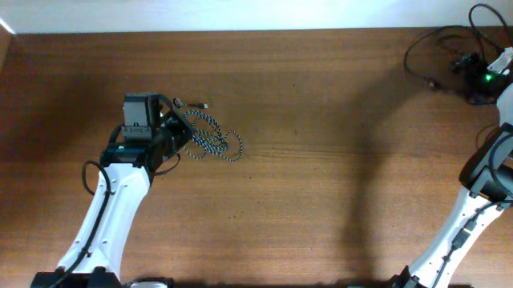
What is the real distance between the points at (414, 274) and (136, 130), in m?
0.565
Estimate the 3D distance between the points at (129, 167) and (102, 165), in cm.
4.6
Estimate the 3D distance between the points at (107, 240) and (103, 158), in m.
0.151
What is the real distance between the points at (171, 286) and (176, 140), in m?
0.284
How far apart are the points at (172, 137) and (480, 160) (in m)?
0.557
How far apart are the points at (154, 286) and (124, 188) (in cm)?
23.1
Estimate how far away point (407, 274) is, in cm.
70.1
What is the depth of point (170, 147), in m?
0.704
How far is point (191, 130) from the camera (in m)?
0.733
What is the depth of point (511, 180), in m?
0.614
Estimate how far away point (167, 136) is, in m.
0.693
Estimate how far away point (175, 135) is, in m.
0.722
